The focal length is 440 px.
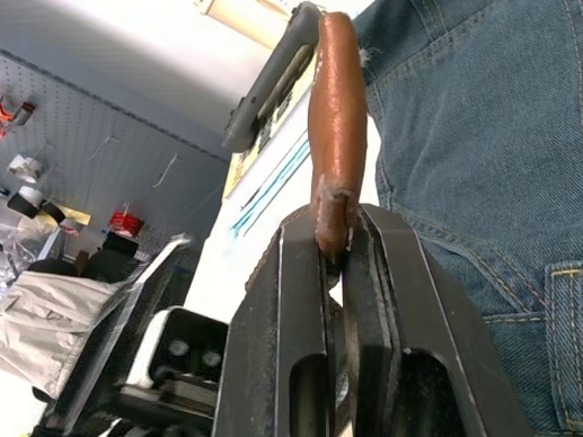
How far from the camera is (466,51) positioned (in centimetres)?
28.0

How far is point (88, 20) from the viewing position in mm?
965

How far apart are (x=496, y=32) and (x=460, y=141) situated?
0.072 meters

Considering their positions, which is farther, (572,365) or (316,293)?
(572,365)

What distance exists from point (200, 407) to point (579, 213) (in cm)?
16.5

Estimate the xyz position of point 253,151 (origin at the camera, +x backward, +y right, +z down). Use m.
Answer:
(-0.643, -0.056, -0.099)

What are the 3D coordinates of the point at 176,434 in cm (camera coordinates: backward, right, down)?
(-15.1, -3.9, 7.2)

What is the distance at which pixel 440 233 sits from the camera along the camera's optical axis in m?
0.247

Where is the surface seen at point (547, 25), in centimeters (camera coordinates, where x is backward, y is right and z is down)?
(-22.6, 13.9, -10.5)

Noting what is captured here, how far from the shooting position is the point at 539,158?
0.203 m

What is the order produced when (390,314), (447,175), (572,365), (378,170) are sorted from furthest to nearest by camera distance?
(378,170)
(447,175)
(572,365)
(390,314)

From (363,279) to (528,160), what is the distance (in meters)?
0.180

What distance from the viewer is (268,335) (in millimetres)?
63

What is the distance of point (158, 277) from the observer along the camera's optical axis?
0.556 ft

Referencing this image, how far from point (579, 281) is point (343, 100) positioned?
5.53 inches

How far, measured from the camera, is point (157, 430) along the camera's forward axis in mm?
150

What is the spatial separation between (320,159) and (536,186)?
170 millimetres

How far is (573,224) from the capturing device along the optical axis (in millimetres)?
173

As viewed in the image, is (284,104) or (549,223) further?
(284,104)

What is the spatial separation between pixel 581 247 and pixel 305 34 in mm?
465

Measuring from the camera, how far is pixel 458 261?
0.227m

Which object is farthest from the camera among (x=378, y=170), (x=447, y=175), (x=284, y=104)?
(x=284, y=104)

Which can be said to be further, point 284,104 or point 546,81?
point 284,104
